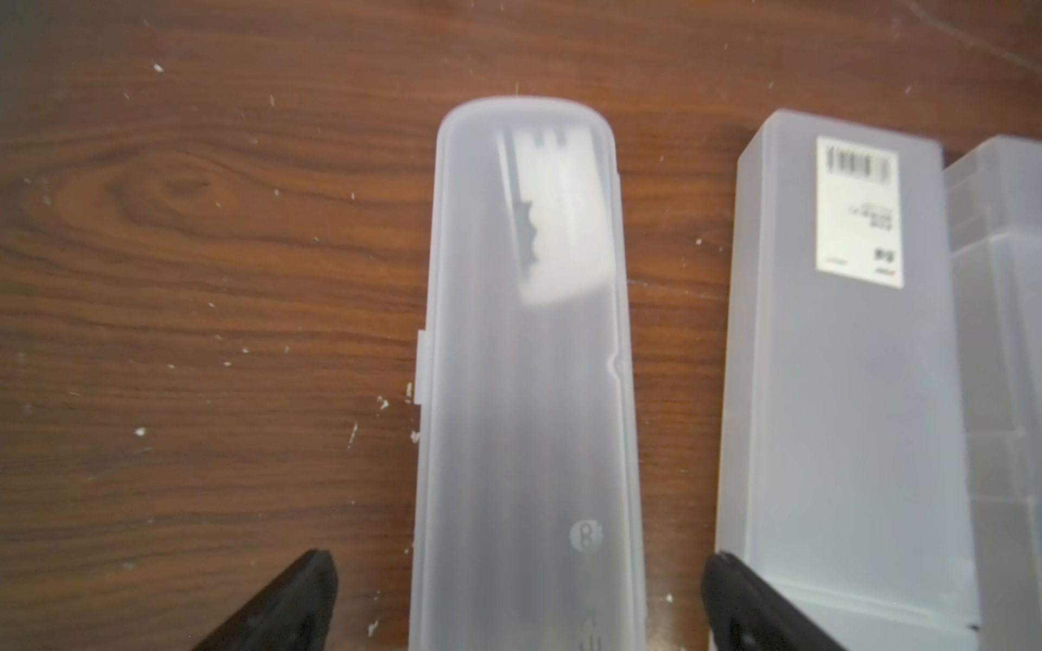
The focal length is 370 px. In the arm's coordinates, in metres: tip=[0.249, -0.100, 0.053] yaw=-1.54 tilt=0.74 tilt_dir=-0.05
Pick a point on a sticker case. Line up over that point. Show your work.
Sticker case: pixel (834, 367)
Going straight down, the gripper lands at: (514, 527)
Error right in the image ≈ 0.113 m
Error up in the image ≈ 0.051 m
Image right, in the arm's axes = (cos(yaw), sin(yaw)) = (cos(-1.54), sin(-1.54)) = (0.031, -1.000)
Image up, in the arm's axes = (-sin(yaw), cos(yaw)) = (1.000, 0.031)
Move = error right · image right + error up · image up = 0.113 · (0.031, -1.000) + 0.051 · (1.000, 0.031) = (0.055, -0.111) m
Goal = tip + move = (0.249, -0.100) + (0.055, -0.111) = (0.304, -0.211) m
Length of the move = √(0.055² + (-0.111)²) = 0.124 m
Lined up to begin with (within 0.02 m)? 0.124 ≥ 0.02, so no
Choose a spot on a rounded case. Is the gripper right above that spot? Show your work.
Rounded case: pixel (529, 338)
Going straight down, the gripper lands at: (514, 527)
Error right in the image ≈ 0.006 m
Error up in the image ≈ 0.064 m
Image right, in the arm's axes = (cos(yaw), sin(yaw)) = (cos(-1.54), sin(-1.54)) = (0.031, -1.000)
Image up, in the arm's axes = (-sin(yaw), cos(yaw)) = (1.000, 0.031)
Move = error right · image right + error up · image up = 0.006 · (0.031, -1.000) + 0.064 · (1.000, 0.031) = (0.064, -0.004) m
Goal = tip + move = (0.249, -0.100) + (0.064, -0.004) = (0.313, -0.104) m
Length of the move = √(0.064² + (-0.004)²) = 0.064 m
Lined up (within 0.02 m)? 0.064 ≥ 0.02, so no
